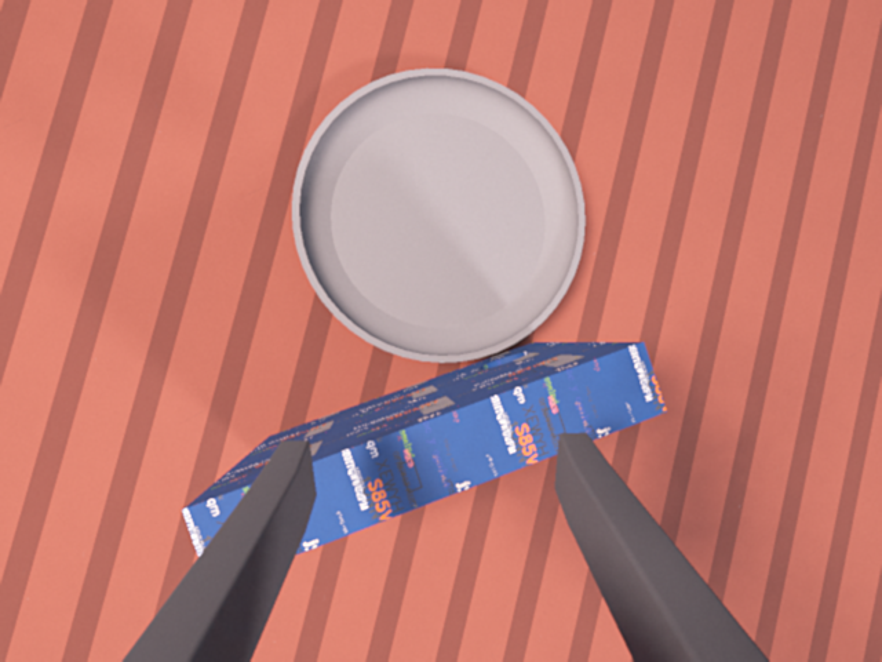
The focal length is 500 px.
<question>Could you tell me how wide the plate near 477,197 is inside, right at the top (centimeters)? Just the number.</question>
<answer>20.6</answer>
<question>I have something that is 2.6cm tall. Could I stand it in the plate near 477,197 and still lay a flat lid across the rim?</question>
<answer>No.</answer>
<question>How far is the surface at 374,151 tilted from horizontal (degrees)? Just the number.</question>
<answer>0</answer>
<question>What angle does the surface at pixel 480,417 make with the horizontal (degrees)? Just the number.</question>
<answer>0</answer>
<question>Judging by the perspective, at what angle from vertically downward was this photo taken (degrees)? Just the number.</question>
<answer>7</answer>
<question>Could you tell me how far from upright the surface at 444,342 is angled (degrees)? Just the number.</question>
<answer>63</answer>
